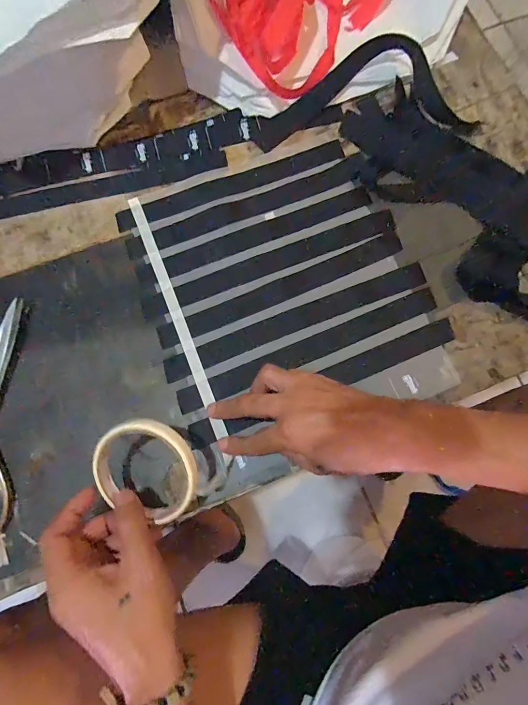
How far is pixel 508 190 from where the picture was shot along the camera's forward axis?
1.331 feet

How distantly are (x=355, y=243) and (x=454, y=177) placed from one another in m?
0.137

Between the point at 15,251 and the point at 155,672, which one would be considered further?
the point at 15,251

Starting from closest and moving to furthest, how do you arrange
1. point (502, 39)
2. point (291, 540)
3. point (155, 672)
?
point (155, 672), point (291, 540), point (502, 39)

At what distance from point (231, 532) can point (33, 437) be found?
0.421 meters

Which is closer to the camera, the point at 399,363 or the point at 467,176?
the point at 399,363

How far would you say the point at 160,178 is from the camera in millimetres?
420

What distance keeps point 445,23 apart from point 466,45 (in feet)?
0.173

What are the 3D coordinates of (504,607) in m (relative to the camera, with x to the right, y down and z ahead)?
(0.178, 0.189, 0.267)

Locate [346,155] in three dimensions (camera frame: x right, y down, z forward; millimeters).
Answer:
(99, -236, 430)

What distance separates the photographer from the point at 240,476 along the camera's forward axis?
347mm

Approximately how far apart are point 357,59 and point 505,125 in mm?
191

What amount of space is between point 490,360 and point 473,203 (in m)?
0.179

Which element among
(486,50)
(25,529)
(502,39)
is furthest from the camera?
(502,39)

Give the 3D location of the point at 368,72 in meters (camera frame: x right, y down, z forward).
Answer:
(0.123, -0.328, 0.421)

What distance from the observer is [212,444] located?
354mm

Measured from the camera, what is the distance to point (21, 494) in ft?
1.123

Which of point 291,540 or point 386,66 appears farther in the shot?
point 291,540

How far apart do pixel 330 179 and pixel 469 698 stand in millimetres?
469

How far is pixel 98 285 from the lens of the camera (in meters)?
0.390

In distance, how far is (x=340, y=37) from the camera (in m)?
0.427

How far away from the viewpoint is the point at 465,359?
1.227 ft

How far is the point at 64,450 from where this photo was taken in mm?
356
